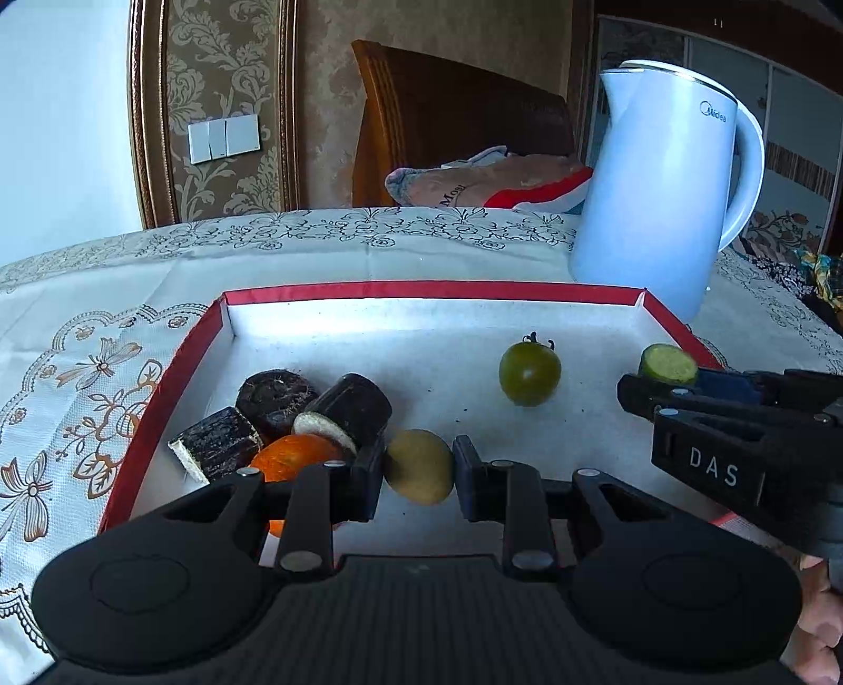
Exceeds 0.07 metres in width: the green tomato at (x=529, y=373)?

No.

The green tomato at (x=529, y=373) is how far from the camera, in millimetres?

It's roughly 200 millimetres from the lens.

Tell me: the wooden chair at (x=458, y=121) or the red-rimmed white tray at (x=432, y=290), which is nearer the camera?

The red-rimmed white tray is closer.

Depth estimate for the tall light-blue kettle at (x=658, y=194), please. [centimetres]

Maybe 27.0 centimetres.

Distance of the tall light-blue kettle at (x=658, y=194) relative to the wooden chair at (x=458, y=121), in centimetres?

Around 117.9 centimetres, point to point.

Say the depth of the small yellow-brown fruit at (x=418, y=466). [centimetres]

Around 13.6 centimetres.

